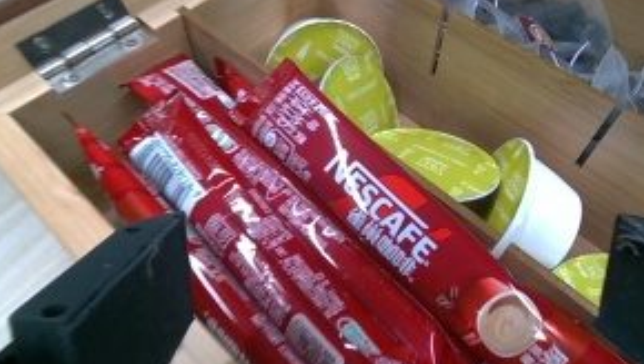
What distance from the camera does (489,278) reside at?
0.383 ft

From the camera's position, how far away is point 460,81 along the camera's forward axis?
0.20 metres

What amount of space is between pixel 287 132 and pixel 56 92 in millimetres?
81

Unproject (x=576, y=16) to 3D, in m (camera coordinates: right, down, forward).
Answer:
(0.109, -0.071, 0.203)

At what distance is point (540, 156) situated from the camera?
0.621 feet

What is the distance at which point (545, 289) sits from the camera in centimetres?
12.1

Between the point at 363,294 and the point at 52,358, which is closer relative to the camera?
the point at 52,358

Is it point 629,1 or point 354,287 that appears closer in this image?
point 354,287

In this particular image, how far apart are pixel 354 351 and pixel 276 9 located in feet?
0.52

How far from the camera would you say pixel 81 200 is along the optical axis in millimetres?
139

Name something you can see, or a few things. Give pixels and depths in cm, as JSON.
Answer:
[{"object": "green-lidded capsules", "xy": [438, 163], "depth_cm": 17.8}, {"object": "wooden tea box", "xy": [16, 134], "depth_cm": 15.4}]

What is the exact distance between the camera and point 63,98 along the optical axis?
168mm

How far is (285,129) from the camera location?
0.15 meters

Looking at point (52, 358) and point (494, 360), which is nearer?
point (52, 358)

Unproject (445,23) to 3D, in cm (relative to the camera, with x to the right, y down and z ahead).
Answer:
(4.8, -6.2, 18.8)

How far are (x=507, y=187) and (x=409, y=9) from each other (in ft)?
0.27

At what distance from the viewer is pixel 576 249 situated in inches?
7.59

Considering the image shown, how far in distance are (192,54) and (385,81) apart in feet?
0.26
